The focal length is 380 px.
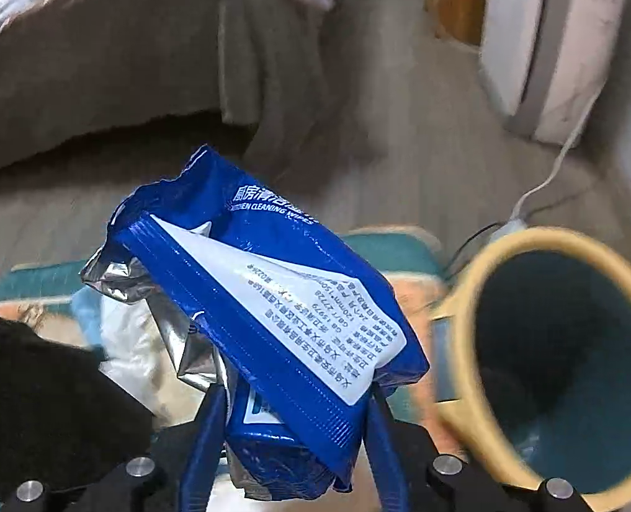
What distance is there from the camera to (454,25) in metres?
1.22

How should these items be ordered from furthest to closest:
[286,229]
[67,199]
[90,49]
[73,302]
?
[67,199], [90,49], [73,302], [286,229]

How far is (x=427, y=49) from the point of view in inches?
47.12

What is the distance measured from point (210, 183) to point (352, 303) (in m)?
0.09

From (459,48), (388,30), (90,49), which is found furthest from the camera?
(388,30)

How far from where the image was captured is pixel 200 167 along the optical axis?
171 millimetres

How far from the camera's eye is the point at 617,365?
1.029 feet

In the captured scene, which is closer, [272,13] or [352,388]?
[352,388]

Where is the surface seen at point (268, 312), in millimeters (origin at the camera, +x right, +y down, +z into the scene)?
(-14, 17, 117)

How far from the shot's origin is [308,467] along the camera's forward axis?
0.343ft

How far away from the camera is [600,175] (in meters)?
0.77

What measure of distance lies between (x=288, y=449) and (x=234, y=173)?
0.13m

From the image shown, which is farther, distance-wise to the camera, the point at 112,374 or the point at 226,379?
the point at 112,374

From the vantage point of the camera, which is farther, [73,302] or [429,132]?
[429,132]

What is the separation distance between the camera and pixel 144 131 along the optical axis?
957mm

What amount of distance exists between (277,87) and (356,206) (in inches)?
10.62

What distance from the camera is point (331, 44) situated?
4.031 ft

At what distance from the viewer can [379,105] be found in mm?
945

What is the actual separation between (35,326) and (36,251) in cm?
53.3

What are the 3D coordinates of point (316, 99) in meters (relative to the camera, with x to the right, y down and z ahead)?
(0.006, -0.347, 0.794)

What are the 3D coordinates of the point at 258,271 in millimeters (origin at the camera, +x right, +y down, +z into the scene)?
(-19, 5, 128)

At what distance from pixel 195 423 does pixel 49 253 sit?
0.85 meters

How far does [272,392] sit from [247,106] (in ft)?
2.10
